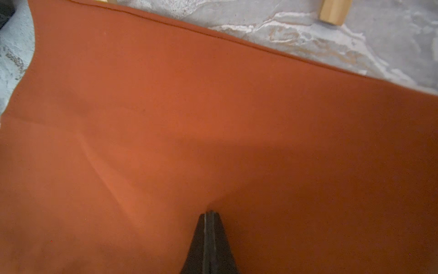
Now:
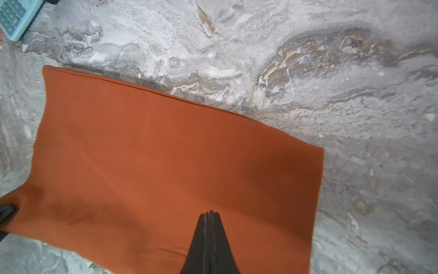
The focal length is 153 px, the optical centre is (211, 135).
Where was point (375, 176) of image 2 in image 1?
out of view
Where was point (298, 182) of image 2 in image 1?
out of view
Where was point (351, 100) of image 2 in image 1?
out of view
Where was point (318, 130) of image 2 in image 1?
out of view
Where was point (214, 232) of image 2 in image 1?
on the gripper
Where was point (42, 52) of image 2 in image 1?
out of view
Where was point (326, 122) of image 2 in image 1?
out of view
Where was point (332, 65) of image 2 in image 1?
out of view
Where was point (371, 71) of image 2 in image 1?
out of view
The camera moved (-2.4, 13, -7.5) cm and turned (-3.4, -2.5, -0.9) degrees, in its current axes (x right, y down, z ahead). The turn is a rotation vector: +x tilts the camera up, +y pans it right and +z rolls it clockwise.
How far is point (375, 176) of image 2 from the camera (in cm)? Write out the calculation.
Match in image 1: out of view, so can't triangulate
Depth by eye ≈ 12.9 cm
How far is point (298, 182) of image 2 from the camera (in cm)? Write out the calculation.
Match in image 1: out of view, so can't triangulate
Depth by eye ≈ 14.4 cm
